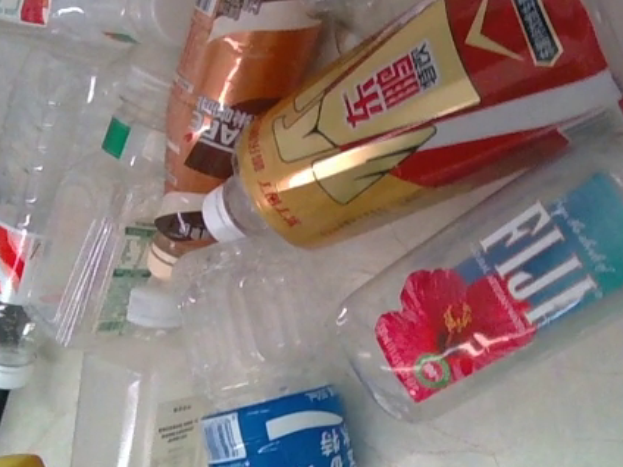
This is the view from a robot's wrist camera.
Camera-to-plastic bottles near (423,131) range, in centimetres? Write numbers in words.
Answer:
Nineteen centimetres
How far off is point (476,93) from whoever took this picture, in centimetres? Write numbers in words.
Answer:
Eighteen centimetres
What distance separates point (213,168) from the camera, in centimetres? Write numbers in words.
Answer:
Twenty-eight centimetres
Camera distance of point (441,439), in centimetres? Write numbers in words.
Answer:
Twenty-five centimetres
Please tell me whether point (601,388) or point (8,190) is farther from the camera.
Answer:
Point (8,190)
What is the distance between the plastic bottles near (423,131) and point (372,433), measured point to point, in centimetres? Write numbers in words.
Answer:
Fifteen centimetres
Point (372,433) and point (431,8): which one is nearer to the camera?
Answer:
Point (431,8)
